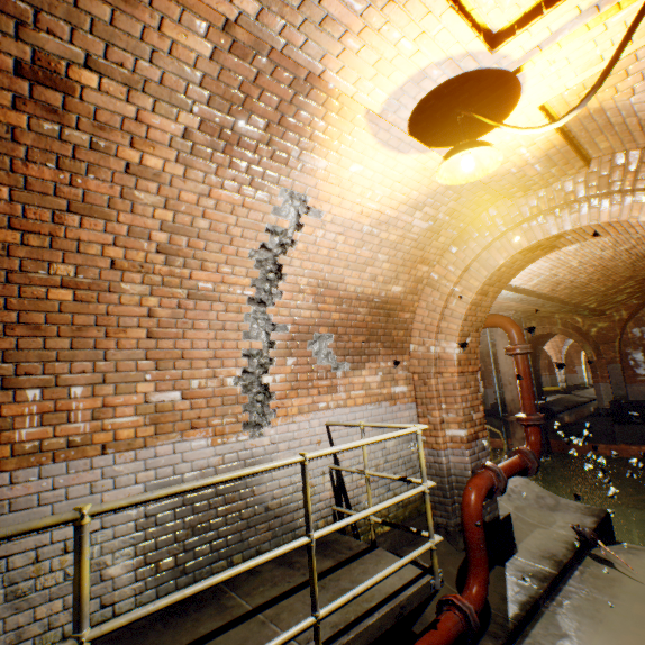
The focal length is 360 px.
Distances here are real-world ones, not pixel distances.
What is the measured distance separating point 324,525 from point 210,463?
1631mm

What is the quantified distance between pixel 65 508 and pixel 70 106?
108 inches

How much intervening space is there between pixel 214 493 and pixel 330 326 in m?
2.24

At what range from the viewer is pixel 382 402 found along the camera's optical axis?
5082 millimetres

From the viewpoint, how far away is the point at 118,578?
8.97ft

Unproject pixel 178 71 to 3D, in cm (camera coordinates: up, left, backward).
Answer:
(159, 92, -230)

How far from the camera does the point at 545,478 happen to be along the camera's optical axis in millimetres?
15611

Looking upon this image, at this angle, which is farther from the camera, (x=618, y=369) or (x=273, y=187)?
(x=618, y=369)

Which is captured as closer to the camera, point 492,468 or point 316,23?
point 316,23

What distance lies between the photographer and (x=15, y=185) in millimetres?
2307

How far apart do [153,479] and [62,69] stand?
2.94 metres

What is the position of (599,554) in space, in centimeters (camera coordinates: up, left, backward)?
(-325, -388, -503)

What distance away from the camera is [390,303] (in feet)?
16.9

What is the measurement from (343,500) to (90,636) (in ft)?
10.5

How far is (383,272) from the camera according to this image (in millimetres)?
4788

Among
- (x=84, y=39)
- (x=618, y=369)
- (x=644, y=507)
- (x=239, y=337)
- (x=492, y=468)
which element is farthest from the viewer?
(x=618, y=369)

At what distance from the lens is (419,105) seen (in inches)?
111

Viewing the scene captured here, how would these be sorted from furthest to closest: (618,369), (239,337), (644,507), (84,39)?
(618,369)
(644,507)
(239,337)
(84,39)

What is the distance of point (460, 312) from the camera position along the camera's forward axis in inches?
205

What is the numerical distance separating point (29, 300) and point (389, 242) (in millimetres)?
3624

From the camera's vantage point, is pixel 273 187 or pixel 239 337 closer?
pixel 273 187

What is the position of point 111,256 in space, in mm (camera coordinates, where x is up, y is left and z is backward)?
(511, 1649, -2803)

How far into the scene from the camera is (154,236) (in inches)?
115
